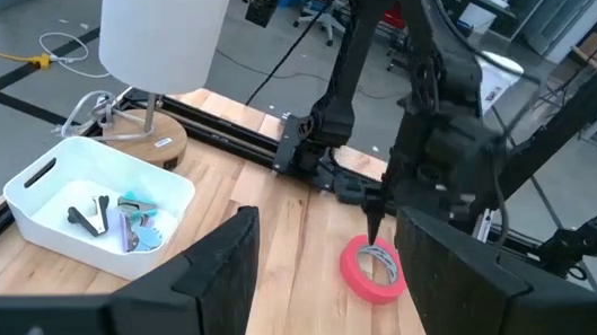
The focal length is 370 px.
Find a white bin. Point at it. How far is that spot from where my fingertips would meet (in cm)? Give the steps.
Where the fingertips would meet: at (331, 226), depth ≈ 11.0 cm
White bin: at (82, 170), depth ≈ 53.6 cm
Ahead = object depth − fingertip depth = 53.6 − 11.0 = 42.6 cm
Right of the fingertips ≈ -32.7 cm
Down from the fingertips ≈ -0.7 cm
Straight-line distance = √(ahead² + right² + down²) = √(42.6² + (-32.7)² + (-0.7)²) = 53.7 cm
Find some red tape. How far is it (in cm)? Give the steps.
Location: (378, 293)
Edge pixels: (348, 243), (398, 294)
Span in the image = √((398 − 348)² + (294 − 243)²) = 71 px
Physical span ≈ 11.4 cm
Depth = focal length × physical span ÷ span in the image = 370 × 11.4 ÷ 71 = 59.4 cm
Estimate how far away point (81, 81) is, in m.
2.054
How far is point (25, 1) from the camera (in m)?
2.451
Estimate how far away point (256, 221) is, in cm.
9.9
